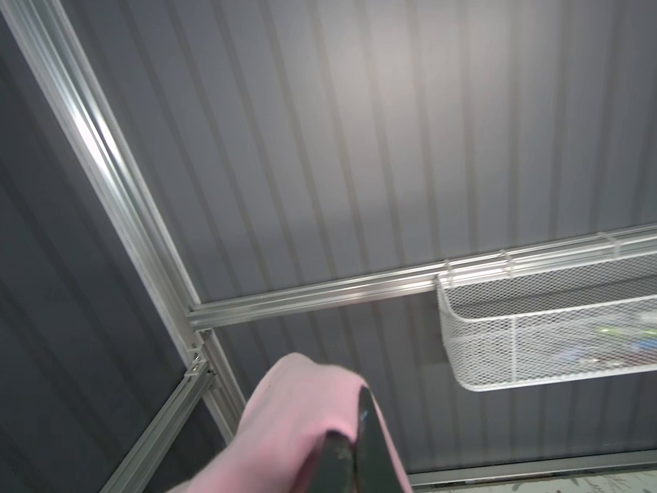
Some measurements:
The distance from the camera to the spot at column 35, row 28 comes out to 14.4 inches.
Of the spot at column 352, row 400 and the spot at column 515, row 197, nearest the camera position is the spot at column 352, row 400.
The spot at column 515, row 197 lies at a distance from the spot at column 396, row 143 of about 7.5 inches.
The straight-line distance between the spot at column 656, row 40 and the spot at column 323, row 33 is 15.6 inches.
The spot at column 396, row 143 lies at roughly 14.8 inches from the camera.
Measured from the camera, the spot at column 400, row 47 is 13.2 inches away.
The segment joining the spot at column 35, row 28 and the spot at column 352, row 400 has a length of 21.2 inches.
